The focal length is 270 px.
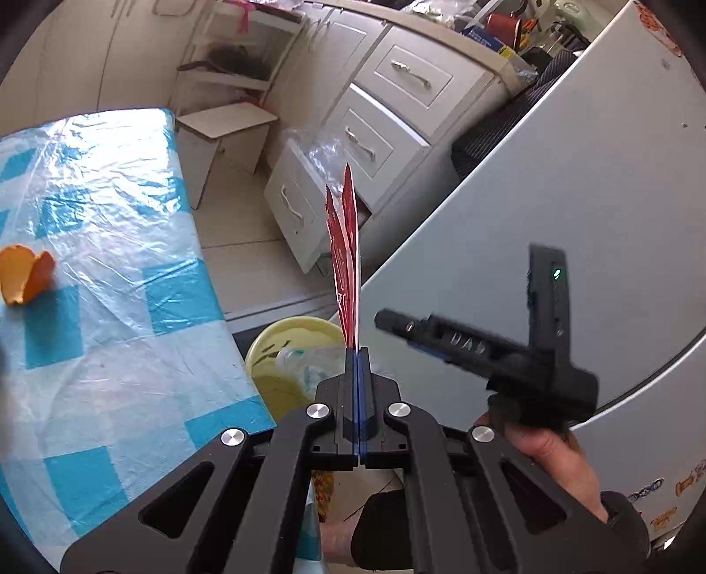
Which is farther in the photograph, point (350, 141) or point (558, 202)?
point (350, 141)

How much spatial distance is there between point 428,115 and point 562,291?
51.0 centimetres

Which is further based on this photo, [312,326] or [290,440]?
[312,326]

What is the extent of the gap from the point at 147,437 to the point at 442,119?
2.098 ft

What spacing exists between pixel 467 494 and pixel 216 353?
0.520ft

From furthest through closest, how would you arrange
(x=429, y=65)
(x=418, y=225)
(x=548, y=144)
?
(x=418, y=225)
(x=429, y=65)
(x=548, y=144)

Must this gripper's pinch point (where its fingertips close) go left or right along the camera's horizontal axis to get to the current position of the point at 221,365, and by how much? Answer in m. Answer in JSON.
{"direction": "left", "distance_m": 0.082}

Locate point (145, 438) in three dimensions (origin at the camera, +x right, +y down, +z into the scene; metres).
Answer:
(-0.115, 0.085, 0.101)

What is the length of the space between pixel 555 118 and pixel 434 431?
0.384m

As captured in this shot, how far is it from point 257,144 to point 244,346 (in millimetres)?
750

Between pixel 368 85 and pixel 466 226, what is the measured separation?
0.506 m

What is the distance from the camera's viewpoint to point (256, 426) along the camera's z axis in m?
0.143

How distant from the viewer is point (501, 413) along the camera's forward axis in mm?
141

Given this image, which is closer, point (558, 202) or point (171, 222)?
point (171, 222)

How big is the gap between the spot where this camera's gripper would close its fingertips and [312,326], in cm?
32.4

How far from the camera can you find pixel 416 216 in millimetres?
728

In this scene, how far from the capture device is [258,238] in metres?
0.822

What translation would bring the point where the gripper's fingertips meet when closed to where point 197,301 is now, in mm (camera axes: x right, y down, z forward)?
(-108, -24, 39)

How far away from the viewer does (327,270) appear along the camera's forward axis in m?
0.862

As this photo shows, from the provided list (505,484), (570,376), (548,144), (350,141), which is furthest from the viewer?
(350,141)

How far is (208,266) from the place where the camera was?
0.671 meters

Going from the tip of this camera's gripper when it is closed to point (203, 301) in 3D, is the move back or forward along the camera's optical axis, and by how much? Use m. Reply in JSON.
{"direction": "forward", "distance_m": 0.042}

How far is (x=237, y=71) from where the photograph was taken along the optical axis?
742 millimetres

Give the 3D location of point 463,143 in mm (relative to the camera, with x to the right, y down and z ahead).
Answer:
(243, -308, 491)

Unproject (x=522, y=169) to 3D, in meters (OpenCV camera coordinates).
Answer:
(0.222, -0.152, 0.277)

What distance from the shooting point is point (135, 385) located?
11.6 cm

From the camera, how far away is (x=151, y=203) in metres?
0.189
